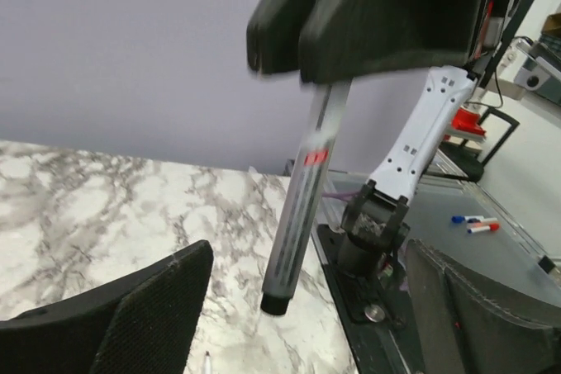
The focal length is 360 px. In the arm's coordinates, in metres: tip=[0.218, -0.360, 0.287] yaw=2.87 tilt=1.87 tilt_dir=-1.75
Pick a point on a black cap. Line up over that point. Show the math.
Black cap: at (274, 305)
Spot straight below the gripper: (308, 247)
Offset right in the image ≈ -0.011 m
Offset up in the image ≈ -0.038 m
Image right, in the arm's axes = (cos(yaw), sin(yaw)) = (cos(2.87), sin(2.87)) = (-0.963, 0.268)
Image up, in the arm's axes = (-sin(yaw), cos(yaw)) = (-0.268, -0.963)
Move = offset right × image right + offset up × image up = -0.011 × (-0.963, 0.268) + (-0.038) × (-0.268, -0.963) = (0.021, 0.034) m
New position = tip + move = (0.218, -0.360) + (0.021, 0.034) = (0.239, -0.326) m
Length of the move = √(0.021² + 0.034²) = 0.040 m
Already lined up (within 0.02 m)? 0.040 ≥ 0.02, so no
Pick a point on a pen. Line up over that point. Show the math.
Pen: at (206, 366)
Spot straight below the gripper: (308, 247)
Offset right in the image ≈ -0.035 m
Offset up in the image ≈ 0.104 m, after correcting for the viewing angle (in raw pixels, the point is below the landing spot)
Image right, in the arm's axes = (cos(yaw), sin(yaw)) = (cos(2.87), sin(2.87)) = (-0.963, 0.268)
Image up, in the arm's axes = (-sin(yaw), cos(yaw)) = (-0.268, -0.963)
Move = offset right × image right + offset up × image up = -0.035 × (-0.963, 0.268) + 0.104 × (-0.268, -0.963) = (0.006, -0.110) m
New position = tip + move = (0.218, -0.360) + (0.006, -0.110) = (0.224, -0.470) m
Length of the move = √(0.006² + (-0.110)²) = 0.110 m
Already lined up (within 0.02 m)? 0.110 ≥ 0.02, so no
